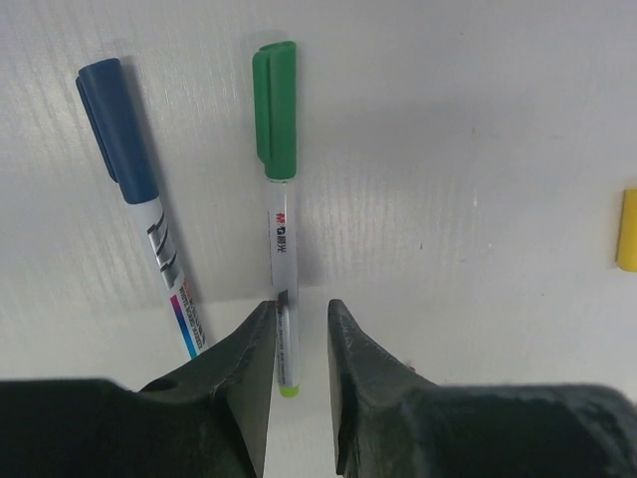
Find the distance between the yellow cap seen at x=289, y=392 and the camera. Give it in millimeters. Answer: 173 mm
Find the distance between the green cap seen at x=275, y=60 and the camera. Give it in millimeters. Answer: 112 mm
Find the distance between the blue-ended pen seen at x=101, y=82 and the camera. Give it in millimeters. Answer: 107 mm
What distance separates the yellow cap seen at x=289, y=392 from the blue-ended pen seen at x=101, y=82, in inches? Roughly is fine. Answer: 5 in
